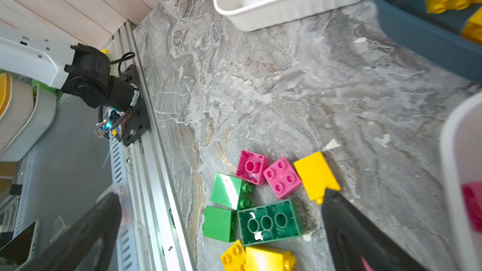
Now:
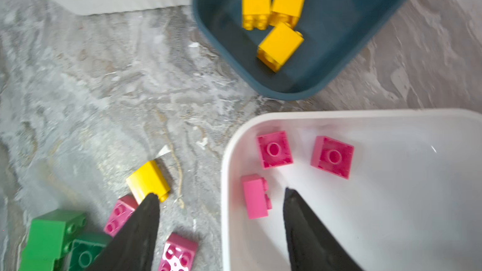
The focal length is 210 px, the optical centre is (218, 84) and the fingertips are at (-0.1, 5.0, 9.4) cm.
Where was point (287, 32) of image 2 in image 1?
out of view
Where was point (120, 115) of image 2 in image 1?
[282, 108]
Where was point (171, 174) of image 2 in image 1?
[343, 170]
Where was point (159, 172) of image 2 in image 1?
[330, 166]
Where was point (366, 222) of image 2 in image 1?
out of view
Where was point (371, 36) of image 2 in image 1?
out of view
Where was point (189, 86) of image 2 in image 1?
[357, 80]
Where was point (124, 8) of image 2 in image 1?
[285, 18]
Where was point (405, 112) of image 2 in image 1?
out of view
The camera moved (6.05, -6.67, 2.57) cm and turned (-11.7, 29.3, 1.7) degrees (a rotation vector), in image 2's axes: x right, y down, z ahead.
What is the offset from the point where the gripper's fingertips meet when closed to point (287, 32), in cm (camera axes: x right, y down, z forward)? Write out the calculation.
In image 1: out of view, so can't triangulate
Depth ≈ 23.5 cm
Right of the camera ≈ 7.7 cm
Down from the camera ≈ -5.5 cm
From the fingertips = (right, down, depth) − fingertips = (7.7, -5.5, 23.5) − (-0.1, 5.0, 9.4) = (7.8, -10.5, 14.1) cm
Between the fingers? no
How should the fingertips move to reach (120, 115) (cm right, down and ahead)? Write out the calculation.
In image 1: (282, 108)
Lens distortion: small
Corrected for the turn = (282, 108) rotated by (11.7, -29.3, -1.7) degrees = (172, 64)
Shift in x = 172 − 120 = 52 px
Pixels from centre = 172 − 218 = -46 px
Depth = (focal length × move right − pixels from centre × move ahead) / shift = (210 × 6.05 − (-46) × 2.57) / 52 = (1270.5 − (-118.22)) / 52 = 1388.72 / 52 = 26.7 cm
Right of the camera ≈ -12.5 cm
Down from the camera ≈ 3.7 cm
From the fingertips = (right, down, depth) − fingertips = (-12.5, 3.7, 26.7) − (-0.1, 5.0, 9.4) = (-12.4, -1.3, 17.3) cm
Between the fingers? no
